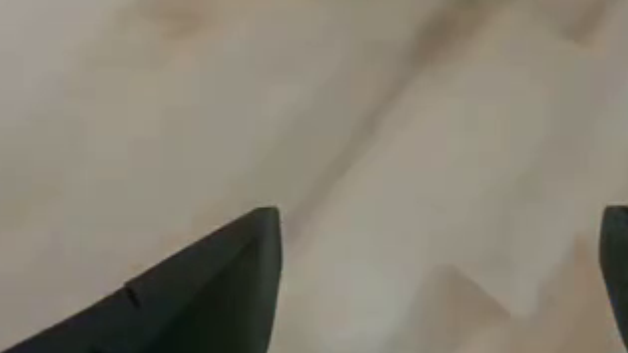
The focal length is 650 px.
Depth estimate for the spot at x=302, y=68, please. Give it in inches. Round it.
11 inches
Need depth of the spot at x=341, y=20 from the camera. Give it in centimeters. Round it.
29 centimeters
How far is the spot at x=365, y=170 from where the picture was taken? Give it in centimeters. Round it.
27 centimeters
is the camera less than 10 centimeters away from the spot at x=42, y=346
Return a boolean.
true
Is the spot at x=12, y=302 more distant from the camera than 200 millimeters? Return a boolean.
true
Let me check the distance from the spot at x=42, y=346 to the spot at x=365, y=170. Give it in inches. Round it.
8 inches
